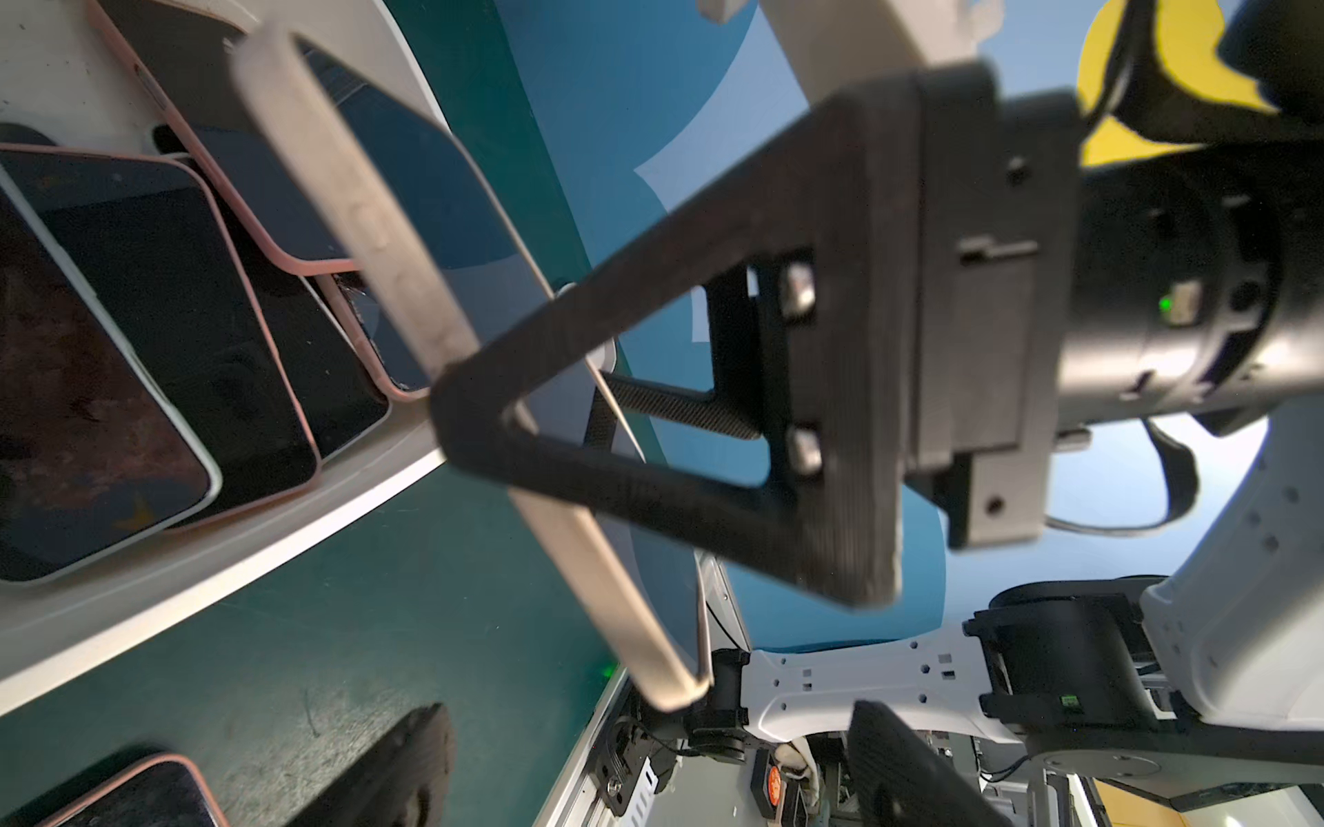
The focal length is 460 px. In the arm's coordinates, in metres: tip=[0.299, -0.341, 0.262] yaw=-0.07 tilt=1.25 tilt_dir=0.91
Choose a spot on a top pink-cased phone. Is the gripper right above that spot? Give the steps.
Top pink-cased phone: at (172, 44)
Spot straight below the gripper: (190, 687)
Offset right in the image ≈ -0.102 m
Offset up in the image ≈ 0.257 m
Image right, in the arm's axes = (cos(yaw), sin(yaw)) = (cos(-0.07), sin(-0.07)) = (0.998, -0.070)
Image up, in the arm's axes = (-sin(yaw), cos(yaw)) = (0.070, 0.998)
Move = offset right × image right + offset up × image up = -0.102 × (0.998, -0.070) + 0.257 × (0.070, 0.998) = (-0.084, 0.264) m
New position = tip + move = (0.299, -0.341) + (-0.084, 0.264) = (0.215, -0.077) m
Distance to move = √((-0.084)² + 0.264²) = 0.277 m
Lined up (within 0.02 m)? 0.277 ≥ 0.02, so no
